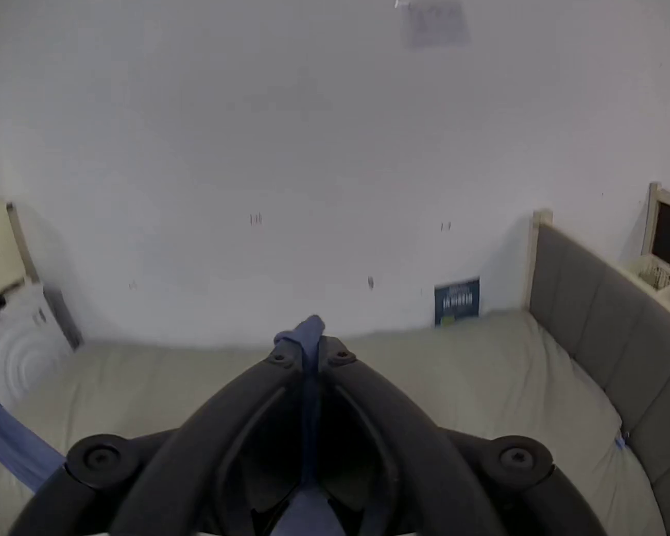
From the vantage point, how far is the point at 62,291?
114.0 cm

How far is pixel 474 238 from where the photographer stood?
941 mm

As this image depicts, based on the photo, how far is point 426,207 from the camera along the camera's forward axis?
900mm

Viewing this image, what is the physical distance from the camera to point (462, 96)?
2.437 feet

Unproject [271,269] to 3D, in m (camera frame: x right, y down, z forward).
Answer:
(-0.219, 0.006, 1.002)

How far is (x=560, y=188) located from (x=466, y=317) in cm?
59.3

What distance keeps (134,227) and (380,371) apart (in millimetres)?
1033

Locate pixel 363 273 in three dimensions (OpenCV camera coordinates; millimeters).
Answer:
(99, 19, 1001)

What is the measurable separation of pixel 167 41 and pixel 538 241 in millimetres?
1433

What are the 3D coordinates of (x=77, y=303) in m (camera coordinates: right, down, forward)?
(-1.355, 0.259, 1.159)

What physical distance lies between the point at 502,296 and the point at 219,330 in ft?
3.689

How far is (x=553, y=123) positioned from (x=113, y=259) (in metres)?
1.800

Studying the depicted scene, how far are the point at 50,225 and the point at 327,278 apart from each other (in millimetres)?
1383

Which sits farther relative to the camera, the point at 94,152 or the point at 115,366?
the point at 115,366

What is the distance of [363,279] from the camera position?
101.1 centimetres

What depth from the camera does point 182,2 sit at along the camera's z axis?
0.595 meters

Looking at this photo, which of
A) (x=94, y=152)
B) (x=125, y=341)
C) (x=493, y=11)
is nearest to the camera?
(x=493, y=11)

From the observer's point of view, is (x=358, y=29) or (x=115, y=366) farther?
(x=115, y=366)

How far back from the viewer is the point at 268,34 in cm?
67.0

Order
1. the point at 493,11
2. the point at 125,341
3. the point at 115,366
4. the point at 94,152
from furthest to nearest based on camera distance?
1. the point at 125,341
2. the point at 115,366
3. the point at 94,152
4. the point at 493,11

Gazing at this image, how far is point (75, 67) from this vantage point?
2.150 ft

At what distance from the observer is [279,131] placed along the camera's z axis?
0.805 metres

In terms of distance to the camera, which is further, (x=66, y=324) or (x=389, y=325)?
(x=66, y=324)
